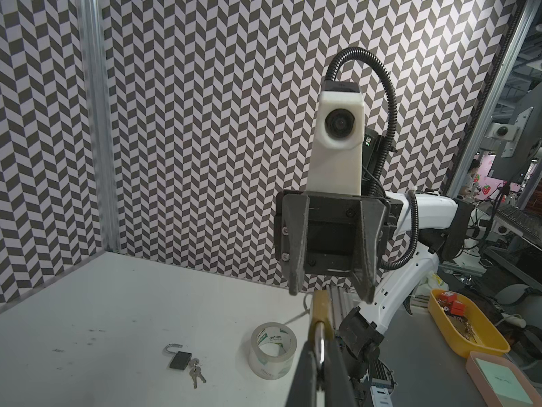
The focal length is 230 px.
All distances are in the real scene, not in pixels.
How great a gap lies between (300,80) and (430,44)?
341 mm

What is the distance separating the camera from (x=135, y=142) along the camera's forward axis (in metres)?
0.76

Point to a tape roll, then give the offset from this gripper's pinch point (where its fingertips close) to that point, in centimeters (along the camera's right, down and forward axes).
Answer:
[272, 347], offset (-1.1, 26.1, 43.4)

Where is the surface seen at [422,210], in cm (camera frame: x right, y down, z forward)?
(26.2, 1.0, 34.9)

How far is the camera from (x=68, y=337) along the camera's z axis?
521 mm

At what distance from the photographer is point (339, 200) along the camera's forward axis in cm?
18.4

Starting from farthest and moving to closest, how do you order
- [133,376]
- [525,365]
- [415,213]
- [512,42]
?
[525,365], [512,42], [133,376], [415,213]

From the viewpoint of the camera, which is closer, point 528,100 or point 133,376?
point 133,376

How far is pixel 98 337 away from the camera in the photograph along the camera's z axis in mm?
525

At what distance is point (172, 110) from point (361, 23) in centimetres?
54.4

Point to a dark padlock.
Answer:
[179,360]

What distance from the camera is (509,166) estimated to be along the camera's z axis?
1.642ft

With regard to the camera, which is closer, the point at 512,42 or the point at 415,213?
the point at 415,213

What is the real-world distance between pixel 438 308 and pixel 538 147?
503 millimetres

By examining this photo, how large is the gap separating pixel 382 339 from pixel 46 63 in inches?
35.31

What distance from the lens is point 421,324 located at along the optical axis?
63.1cm

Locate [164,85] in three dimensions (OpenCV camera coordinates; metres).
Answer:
(-0.271, -0.289, 0.703)

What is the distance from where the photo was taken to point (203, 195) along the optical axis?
0.78 meters

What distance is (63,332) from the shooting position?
53.2 cm
